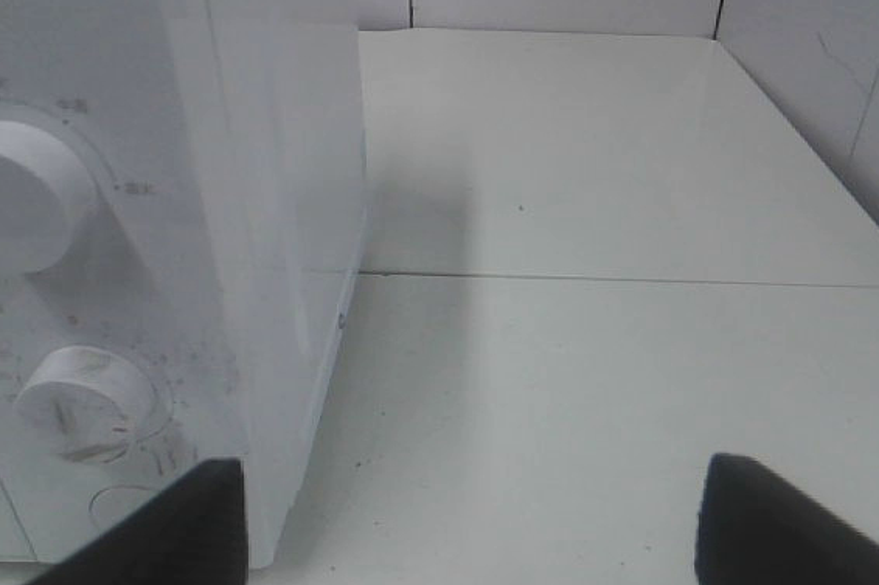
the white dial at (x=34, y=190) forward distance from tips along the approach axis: 9.7 cm
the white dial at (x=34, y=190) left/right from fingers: 10.9 cm to the left
